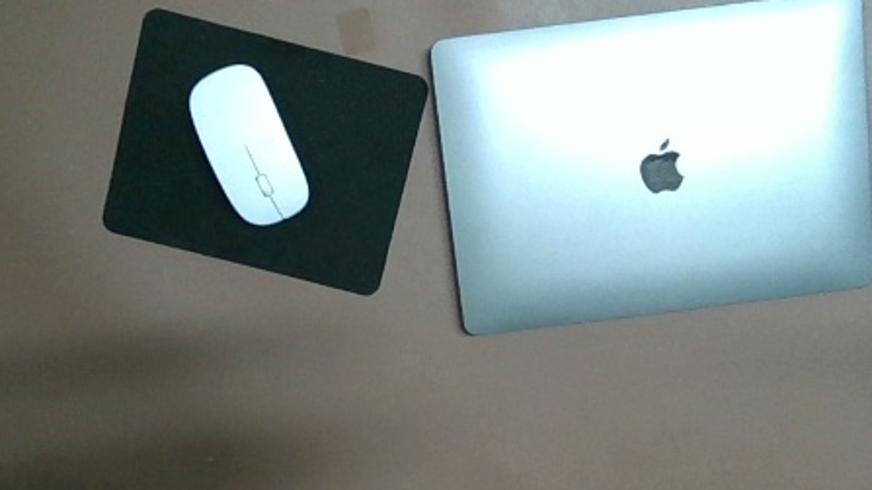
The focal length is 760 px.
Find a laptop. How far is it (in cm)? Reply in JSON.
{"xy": [662, 161], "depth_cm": 53.6}
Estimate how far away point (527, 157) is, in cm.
53.5
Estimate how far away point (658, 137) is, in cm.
53.3
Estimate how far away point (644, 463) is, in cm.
57.3
